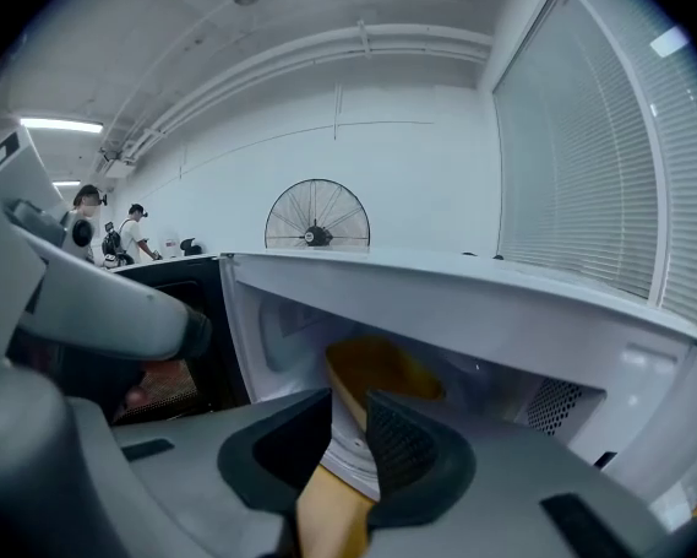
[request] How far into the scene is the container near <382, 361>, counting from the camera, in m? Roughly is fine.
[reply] 0.27
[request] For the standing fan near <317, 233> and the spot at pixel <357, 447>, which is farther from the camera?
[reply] standing fan near <317, 233>
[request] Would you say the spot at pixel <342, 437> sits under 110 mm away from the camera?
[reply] no
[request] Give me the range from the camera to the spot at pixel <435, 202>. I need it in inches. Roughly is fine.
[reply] 52
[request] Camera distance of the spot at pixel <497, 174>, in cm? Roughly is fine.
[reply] 110
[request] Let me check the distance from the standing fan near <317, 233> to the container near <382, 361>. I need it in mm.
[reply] 1140
